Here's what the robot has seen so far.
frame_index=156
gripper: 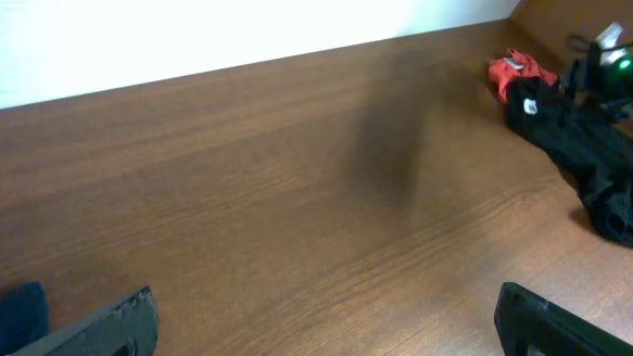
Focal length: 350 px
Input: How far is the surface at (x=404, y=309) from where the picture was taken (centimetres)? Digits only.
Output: 42.2
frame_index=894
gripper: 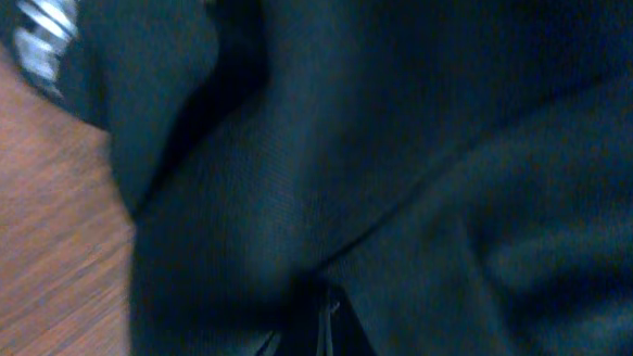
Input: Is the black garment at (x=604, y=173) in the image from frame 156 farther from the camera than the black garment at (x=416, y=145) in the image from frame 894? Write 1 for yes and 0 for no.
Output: 1
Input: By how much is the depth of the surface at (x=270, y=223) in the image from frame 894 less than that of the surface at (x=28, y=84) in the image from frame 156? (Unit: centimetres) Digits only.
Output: 34.4
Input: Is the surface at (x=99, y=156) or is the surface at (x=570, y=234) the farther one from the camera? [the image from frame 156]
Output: surface at (x=570, y=234)
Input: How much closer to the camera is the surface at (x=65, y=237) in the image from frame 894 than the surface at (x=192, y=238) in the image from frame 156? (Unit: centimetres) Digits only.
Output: 31.0
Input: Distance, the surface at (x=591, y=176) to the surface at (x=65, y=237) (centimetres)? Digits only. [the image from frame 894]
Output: 17.1
